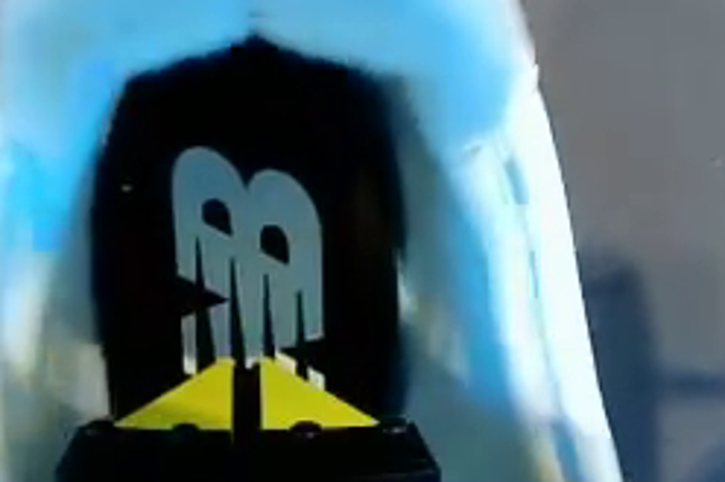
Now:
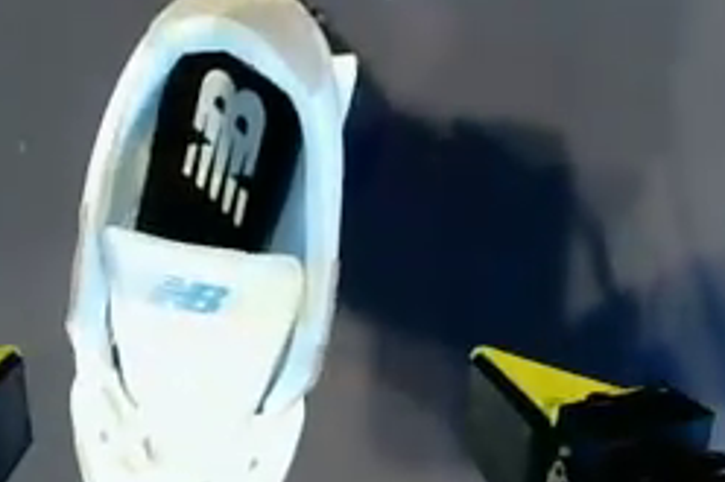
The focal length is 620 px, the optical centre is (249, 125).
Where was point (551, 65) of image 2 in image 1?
[668, 4]
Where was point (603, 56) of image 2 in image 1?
out of view
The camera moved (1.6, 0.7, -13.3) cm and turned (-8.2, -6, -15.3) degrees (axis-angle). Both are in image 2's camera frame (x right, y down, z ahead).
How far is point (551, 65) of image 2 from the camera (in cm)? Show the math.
In image 1: (668, 4)
Lens distortion: too large to triangulate
Depth: about 28.3 cm
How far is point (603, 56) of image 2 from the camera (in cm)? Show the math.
In image 1: out of view, so can't triangulate
Depth: about 28.1 cm
